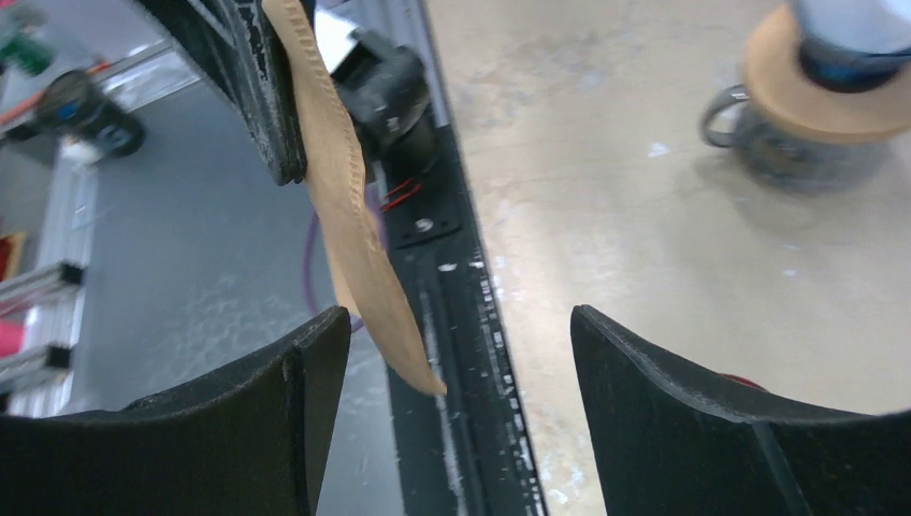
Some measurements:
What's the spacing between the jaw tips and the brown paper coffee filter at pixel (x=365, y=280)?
Approximately 4 cm

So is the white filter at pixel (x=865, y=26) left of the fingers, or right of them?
Right

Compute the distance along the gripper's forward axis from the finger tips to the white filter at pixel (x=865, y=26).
Approximately 16 cm

